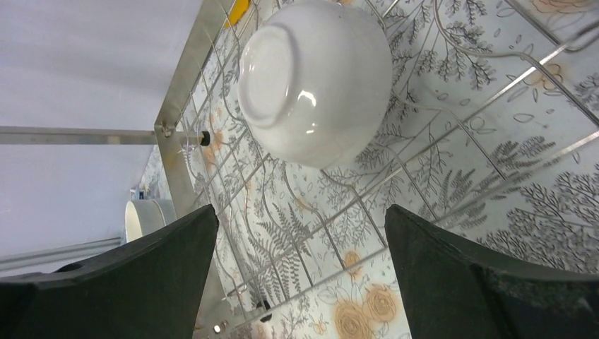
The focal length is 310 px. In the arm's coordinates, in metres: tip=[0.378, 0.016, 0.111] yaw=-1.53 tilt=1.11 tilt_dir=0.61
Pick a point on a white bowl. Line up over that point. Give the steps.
White bowl: pixel (317, 67)
Where the gripper would land: (413, 195)
Error right in the picture ≈ -0.002 m
Error up in the picture ≈ 0.072 m
Picture right, in the arm's axes = (cos(yaw), sin(yaw)) = (cos(-1.53), sin(-1.53)) = (0.041, -0.999)
Picture up, in the arm's axes = (-sin(yaw), cos(yaw)) = (0.999, 0.041)
Move = error right × picture right + error up × picture up = -0.002 × (0.041, -0.999) + 0.072 × (0.999, 0.041) = (0.072, 0.005) m
New position = tip + move = (0.378, 0.016) + (0.072, 0.005) = (0.450, 0.021) m
Length of the move = √(0.072² + 0.005²) = 0.072 m
Already lined up (within 0.02 m)? 0.072 ≥ 0.02, so no
